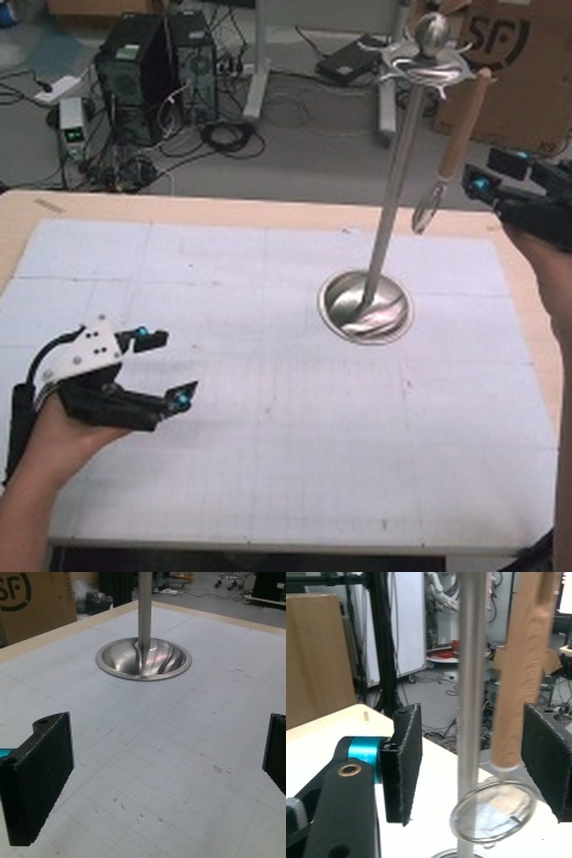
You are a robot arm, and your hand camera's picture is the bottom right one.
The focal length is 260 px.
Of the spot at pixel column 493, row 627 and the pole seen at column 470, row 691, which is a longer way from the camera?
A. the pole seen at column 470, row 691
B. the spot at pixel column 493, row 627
B.
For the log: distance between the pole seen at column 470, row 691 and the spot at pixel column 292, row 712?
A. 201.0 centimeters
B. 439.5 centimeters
A.
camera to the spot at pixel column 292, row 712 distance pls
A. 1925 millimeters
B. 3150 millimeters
A.
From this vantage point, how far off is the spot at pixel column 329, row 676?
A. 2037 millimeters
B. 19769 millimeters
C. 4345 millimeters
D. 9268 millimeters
A.
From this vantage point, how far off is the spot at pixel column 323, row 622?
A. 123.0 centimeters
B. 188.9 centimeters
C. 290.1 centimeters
B.
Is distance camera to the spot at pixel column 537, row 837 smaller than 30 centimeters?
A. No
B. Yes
A.
